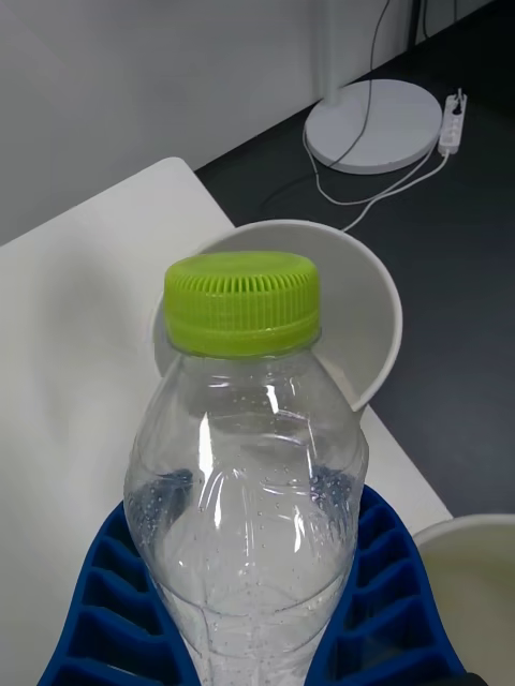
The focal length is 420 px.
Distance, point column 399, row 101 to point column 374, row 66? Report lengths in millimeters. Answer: Approximately 324 millimeters.
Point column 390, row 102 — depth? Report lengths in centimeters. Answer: Maybe 184.8 centimeters.
